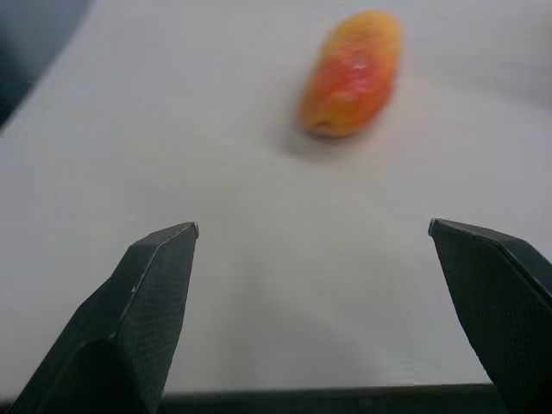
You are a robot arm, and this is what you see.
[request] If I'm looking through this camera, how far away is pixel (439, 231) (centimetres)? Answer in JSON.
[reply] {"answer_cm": 9.8}
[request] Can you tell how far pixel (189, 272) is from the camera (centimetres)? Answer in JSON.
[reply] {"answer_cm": 9.5}
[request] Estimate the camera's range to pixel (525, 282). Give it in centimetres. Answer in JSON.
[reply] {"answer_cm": 6.3}
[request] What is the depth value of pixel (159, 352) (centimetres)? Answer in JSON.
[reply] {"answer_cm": 7.0}
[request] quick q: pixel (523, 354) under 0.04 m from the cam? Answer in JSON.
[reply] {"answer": false}
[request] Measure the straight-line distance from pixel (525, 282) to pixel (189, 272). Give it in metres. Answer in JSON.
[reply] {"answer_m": 0.078}
